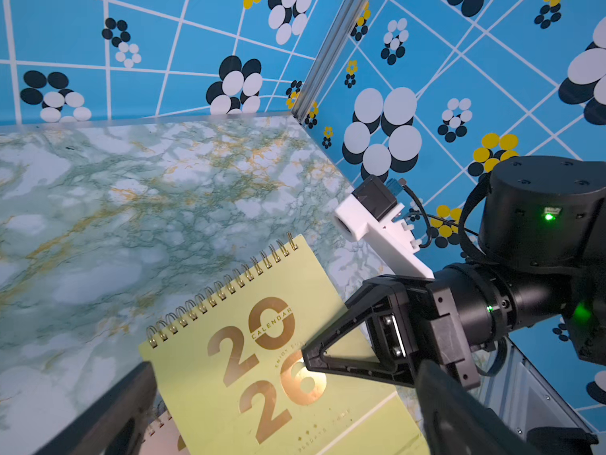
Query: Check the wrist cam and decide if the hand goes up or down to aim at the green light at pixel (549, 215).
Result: Up, toward the green light at pixel (549, 215).
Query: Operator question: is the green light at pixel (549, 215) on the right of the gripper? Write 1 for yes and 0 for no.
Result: 1
